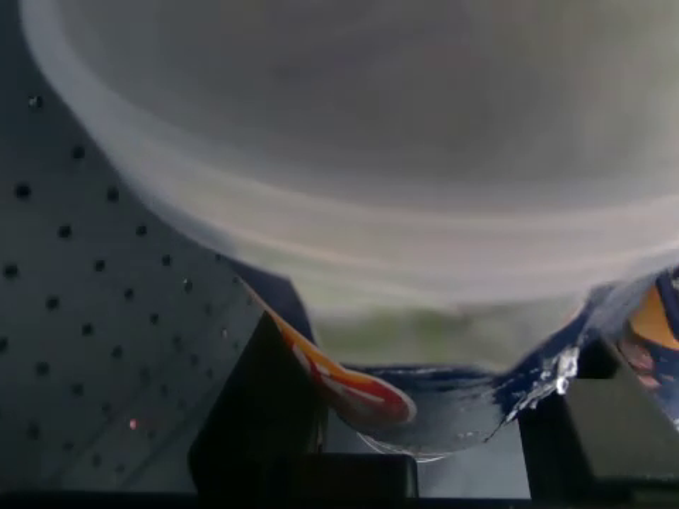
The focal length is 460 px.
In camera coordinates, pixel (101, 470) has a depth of 0.28 meters.
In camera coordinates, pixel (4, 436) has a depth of 0.23 meters.
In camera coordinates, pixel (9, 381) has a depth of 0.22 meters.
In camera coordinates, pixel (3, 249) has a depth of 0.20 meters.
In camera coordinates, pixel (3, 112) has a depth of 0.18 meters.
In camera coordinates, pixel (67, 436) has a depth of 0.25 meters.
